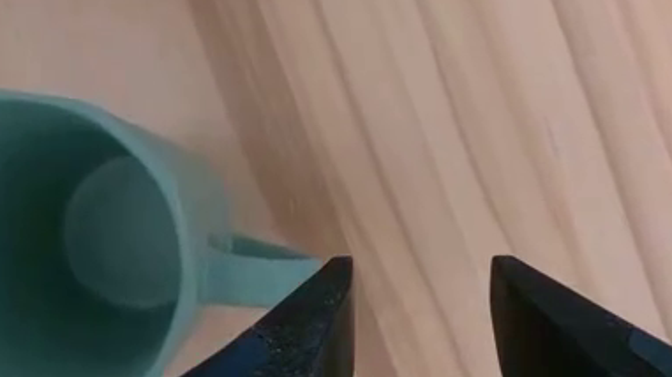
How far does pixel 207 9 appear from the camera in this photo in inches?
9.41

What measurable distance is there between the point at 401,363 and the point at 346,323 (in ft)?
0.53

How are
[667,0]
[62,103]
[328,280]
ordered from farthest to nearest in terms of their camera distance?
[667,0] → [62,103] → [328,280]

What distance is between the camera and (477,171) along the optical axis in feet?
0.78

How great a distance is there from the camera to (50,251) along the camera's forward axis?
8.89 inches

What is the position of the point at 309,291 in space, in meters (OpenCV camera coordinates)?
(-0.004, 0.016, 0.089)

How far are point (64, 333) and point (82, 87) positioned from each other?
0.10 m

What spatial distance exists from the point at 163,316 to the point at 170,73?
98 mm

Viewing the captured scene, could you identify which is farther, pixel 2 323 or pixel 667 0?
pixel 667 0

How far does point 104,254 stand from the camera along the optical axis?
9.33 inches

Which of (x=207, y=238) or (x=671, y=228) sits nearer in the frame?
(x=207, y=238)

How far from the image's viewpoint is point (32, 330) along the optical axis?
0.633ft

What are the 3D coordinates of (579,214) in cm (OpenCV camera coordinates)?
(10.4, 1.1, 23.7)

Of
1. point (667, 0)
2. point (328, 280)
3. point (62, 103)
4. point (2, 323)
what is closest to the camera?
point (328, 280)

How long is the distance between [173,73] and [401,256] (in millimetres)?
121

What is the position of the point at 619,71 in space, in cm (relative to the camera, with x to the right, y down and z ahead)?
(12.1, -5.0, 23.5)

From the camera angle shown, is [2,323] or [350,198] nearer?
[2,323]

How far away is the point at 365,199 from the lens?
23.9 centimetres

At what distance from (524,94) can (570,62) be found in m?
0.02

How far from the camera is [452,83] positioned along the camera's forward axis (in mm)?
237

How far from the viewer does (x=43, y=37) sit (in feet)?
0.79

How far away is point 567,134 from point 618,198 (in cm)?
3.5

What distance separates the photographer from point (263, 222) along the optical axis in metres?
0.24
